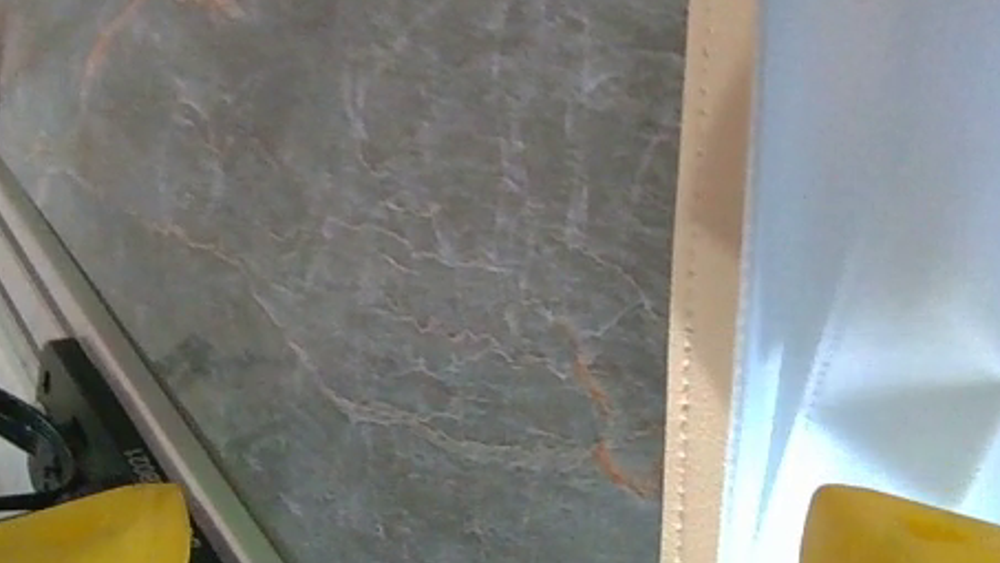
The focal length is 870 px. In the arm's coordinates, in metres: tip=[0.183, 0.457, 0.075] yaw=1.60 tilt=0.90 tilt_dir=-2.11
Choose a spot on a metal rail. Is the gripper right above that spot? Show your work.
Metal rail: pixel (80, 294)
Spot straight below the gripper: (740, 437)
Offset right in the picture ≈ -0.288 m
Offset up in the picture ≈ -0.004 m
Picture right, in the arm's axes = (cos(yaw), sin(yaw)) = (cos(1.60), sin(1.60)) = (-0.029, 1.000)
Picture up, in the arm's axes = (-sin(yaw), cos(yaw)) = (-1.000, -0.029)
Move = offset right × picture right + offset up × picture up = -0.288 × (-0.029, 1.000) + (-0.004) × (-1.000, -0.029) = (0.012, -0.288) m
Goal = tip + move = (0.183, 0.457) + (0.012, -0.288) = (0.195, 0.169) m
Distance to move = √(0.012² + (-0.288)²) = 0.288 m
Lined up (within 0.02 m)? 0.288 ≥ 0.02, so no
